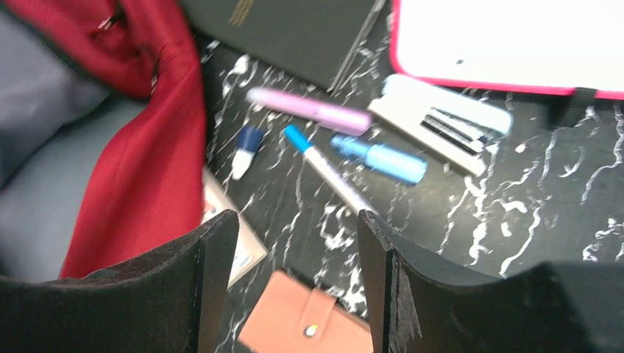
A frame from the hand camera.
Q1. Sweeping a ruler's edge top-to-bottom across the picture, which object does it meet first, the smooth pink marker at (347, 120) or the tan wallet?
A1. The smooth pink marker

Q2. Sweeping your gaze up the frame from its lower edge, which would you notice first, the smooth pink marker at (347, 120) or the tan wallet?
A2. The tan wallet

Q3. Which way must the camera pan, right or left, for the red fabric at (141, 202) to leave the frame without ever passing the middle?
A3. Right

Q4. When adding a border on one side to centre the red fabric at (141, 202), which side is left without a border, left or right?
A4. Right

